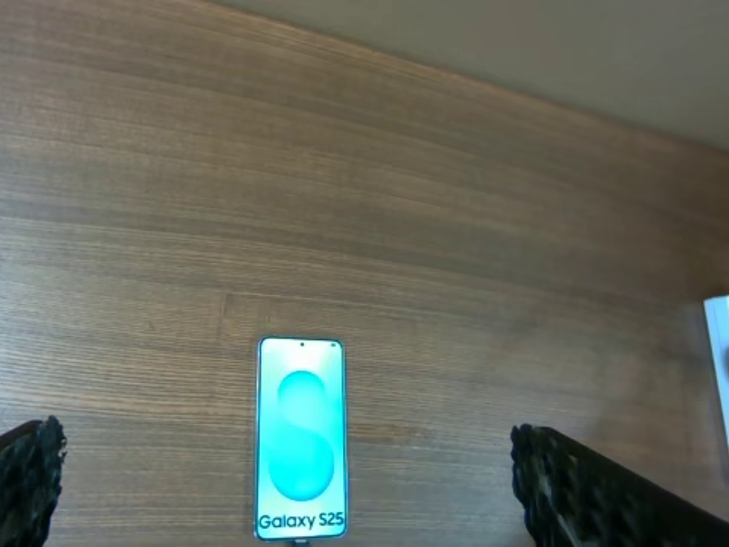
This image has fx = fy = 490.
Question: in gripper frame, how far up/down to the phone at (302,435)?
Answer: down by 20.1 centimeters

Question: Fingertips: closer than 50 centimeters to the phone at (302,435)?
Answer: yes

